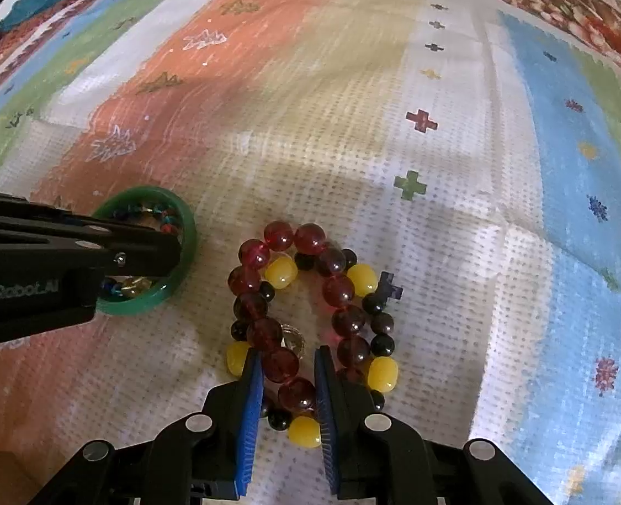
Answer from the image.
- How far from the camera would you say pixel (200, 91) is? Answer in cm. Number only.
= 21.2
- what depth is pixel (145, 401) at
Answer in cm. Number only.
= 12.6
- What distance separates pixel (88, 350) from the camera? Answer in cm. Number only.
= 13.6
